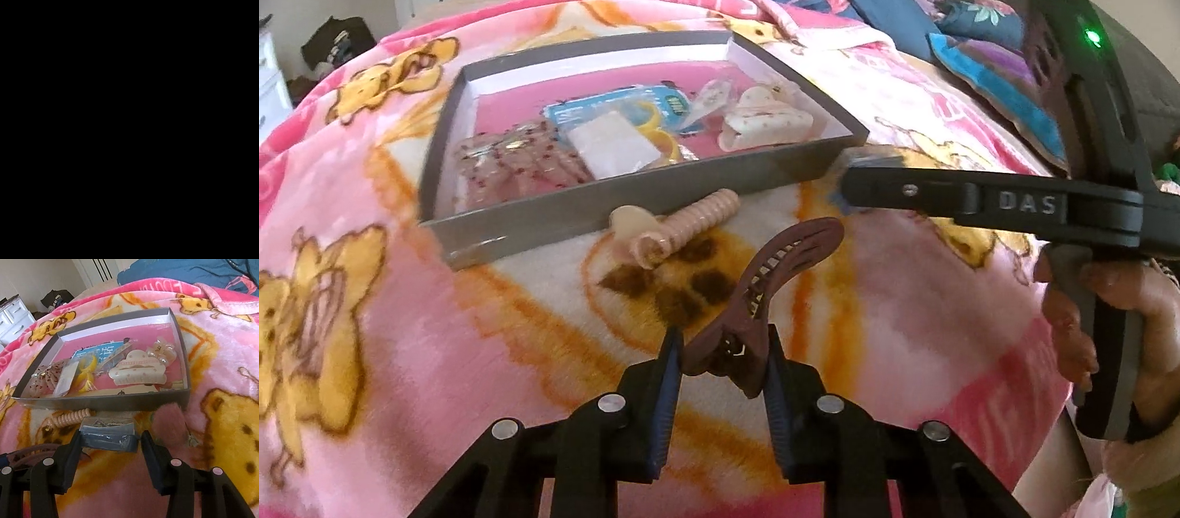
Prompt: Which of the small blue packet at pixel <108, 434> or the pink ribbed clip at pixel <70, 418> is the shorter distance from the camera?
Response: small blue packet

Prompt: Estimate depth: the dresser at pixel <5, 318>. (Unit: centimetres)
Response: 91.9

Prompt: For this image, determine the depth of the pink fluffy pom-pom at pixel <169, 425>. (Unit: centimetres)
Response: 13.5

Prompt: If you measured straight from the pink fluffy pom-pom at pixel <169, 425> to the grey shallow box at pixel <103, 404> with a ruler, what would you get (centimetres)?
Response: 8.3

